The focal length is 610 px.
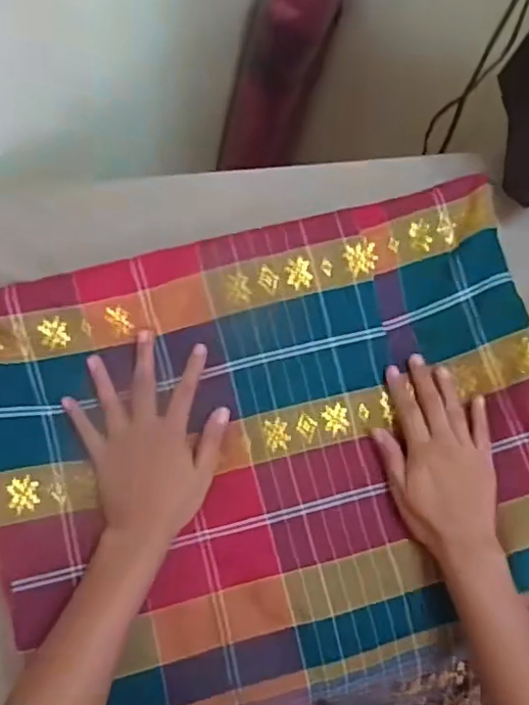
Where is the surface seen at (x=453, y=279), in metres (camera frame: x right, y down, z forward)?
(0.163, -0.061, 0.522)

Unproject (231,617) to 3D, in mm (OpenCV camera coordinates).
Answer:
(-25, 202, 451)

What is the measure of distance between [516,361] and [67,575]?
391 mm

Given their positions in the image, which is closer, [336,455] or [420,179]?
[336,455]

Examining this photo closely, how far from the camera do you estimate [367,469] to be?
19.82 inches

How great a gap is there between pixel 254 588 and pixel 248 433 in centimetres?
12.2

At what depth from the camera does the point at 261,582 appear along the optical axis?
1.504ft

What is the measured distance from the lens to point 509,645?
15.83 inches

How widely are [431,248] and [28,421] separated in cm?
36.3

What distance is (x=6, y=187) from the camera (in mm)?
564

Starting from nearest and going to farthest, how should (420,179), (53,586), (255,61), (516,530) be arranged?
(53,586) < (516,530) < (420,179) < (255,61)

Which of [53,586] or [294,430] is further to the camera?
[294,430]

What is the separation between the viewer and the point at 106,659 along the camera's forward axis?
0.39 metres

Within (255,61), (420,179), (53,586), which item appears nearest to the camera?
(53,586)

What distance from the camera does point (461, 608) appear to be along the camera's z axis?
0.43m

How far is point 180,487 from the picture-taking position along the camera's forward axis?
0.46 meters

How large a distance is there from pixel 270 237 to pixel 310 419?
0.520 ft

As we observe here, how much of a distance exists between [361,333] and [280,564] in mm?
205

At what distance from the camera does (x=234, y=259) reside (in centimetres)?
52.1

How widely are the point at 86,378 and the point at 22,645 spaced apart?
0.684 feet

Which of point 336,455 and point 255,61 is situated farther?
point 255,61

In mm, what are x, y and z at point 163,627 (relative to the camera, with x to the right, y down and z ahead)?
(-75, 209, 449)

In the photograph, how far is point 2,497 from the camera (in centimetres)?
44.3
